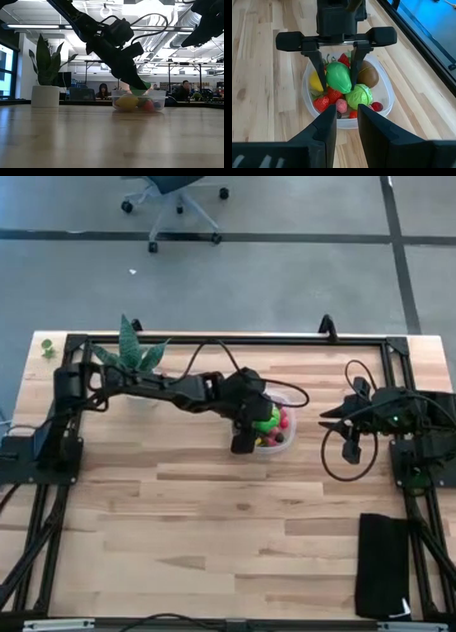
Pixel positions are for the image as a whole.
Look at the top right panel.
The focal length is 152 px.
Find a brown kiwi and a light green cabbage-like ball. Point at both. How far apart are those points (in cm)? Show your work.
Brown kiwi: pixel (368, 74), depth ≈ 30.8 cm
Light green cabbage-like ball: pixel (359, 95), depth ≈ 28.9 cm
Difference across the image ≈ 4.6 cm
Depth difference = 30.8 − 28.9 = 1.9 cm
Distance = √(difference across the image² + depth difference²) = √(4.6² + 1.9²) = 5.0 cm
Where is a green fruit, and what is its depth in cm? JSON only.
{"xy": [339, 77], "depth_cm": 26.9}
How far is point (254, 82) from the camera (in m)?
0.338
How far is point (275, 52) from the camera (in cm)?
40.1
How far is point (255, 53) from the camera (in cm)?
39.0
